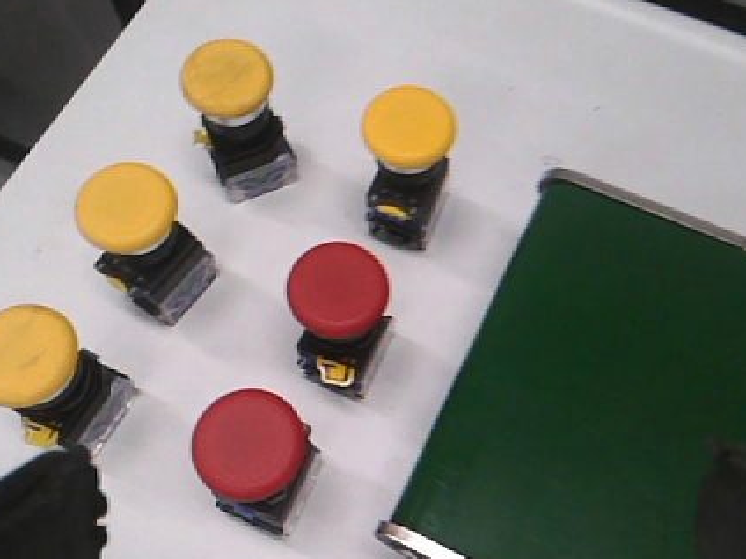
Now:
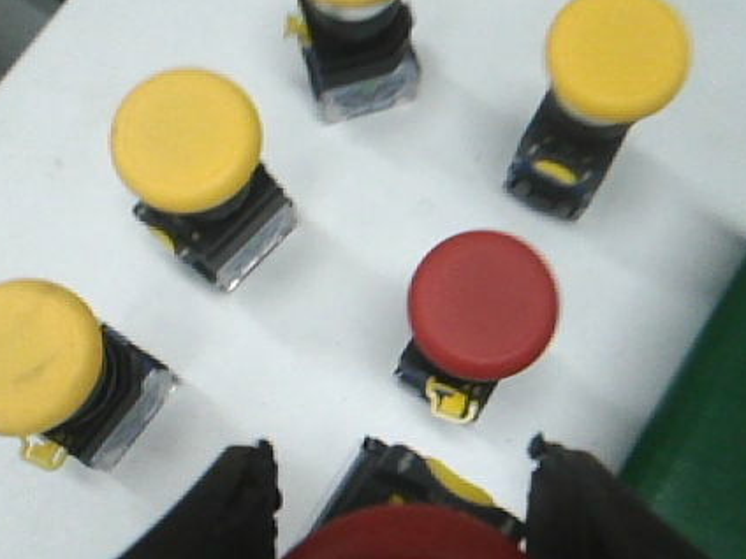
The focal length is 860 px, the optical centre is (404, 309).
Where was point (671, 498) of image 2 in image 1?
[471, 400]
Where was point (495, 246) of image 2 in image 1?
[341, 250]
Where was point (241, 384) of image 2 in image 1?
[185, 391]
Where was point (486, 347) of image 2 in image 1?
[340, 314]
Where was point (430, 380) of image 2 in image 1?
[318, 359]
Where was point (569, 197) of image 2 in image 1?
[411, 232]
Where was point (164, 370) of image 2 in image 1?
[126, 379]
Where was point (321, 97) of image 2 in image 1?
[226, 183]
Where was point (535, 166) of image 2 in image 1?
[378, 209]
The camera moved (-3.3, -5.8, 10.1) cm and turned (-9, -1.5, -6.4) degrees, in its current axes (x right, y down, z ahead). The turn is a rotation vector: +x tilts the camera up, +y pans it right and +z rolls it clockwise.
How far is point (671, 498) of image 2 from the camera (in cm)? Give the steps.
Match in image 1: (471, 400)
Lens distortion: small
Corrected for the turn = (471, 400) rotated by (9, 1.5, 6.4) degrees = (490, 273)
Shift in y = 273 − 498 = -225 px
Pixels from centre = 273 − 309 = -36 px
Depth = (focal length × move down − pixels from centre × move ahead) / shift = (860 × (-5.8) − (-36) × 10.1) / (-225) = (-4988 − (-363.6)) / (-225) = -4624.4 / (-225) = 20.6 cm
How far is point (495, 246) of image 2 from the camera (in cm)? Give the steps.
Match in image 1: (341, 250)
Lens distortion: small
Corrected for the turn = (341, 250) rotated by (9, 1.5, 6.4) degrees = (377, 106)
Shift in y = 106 − 246 = -140 px
Pixels from centre = 106 − 309 = -203 px
Depth = (focal length × move down − pixels from centre × move ahead) / shift = (860 × (-5.8) − (-203) × 10.1) / (-140) = (-4988 − (-2050.3)) / (-140) = -2937.7 / (-140) = 21.0 cm
